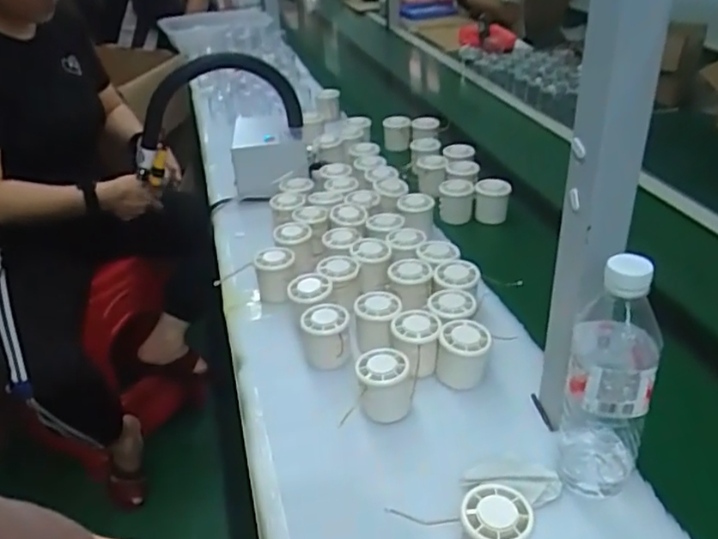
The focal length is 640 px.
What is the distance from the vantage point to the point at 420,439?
0.644m

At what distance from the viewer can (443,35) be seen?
2.741 metres

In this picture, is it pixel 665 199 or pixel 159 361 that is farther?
pixel 159 361

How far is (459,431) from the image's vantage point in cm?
64.3

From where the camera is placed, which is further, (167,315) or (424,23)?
(424,23)

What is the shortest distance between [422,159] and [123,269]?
0.755 meters

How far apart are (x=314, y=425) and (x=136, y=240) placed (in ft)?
3.142

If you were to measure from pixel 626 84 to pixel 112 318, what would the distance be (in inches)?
52.19

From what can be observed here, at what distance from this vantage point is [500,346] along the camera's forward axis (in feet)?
2.391

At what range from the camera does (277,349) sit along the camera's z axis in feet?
2.547

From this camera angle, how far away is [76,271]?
1275mm

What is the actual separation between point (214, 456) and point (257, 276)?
1070 mm

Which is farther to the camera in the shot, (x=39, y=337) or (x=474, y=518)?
(x=39, y=337)

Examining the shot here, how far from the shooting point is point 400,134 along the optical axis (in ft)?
4.548

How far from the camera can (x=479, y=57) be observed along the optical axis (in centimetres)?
186.6

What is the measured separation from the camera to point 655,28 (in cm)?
44.3

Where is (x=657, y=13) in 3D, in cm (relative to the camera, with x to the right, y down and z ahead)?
(20.3, -17.4, 43.6)

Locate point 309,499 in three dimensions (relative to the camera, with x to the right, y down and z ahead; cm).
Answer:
(-4.6, 21.4, 59.7)

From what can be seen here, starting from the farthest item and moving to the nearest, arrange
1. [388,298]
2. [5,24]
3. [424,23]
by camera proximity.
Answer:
[424,23], [5,24], [388,298]

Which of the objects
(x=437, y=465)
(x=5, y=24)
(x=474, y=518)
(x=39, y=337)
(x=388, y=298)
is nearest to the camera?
(x=474, y=518)

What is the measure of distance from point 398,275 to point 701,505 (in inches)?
24.39

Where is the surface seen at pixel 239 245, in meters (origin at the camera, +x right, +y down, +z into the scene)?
(-0.193, -0.040, 1.037)

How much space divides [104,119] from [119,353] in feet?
1.847
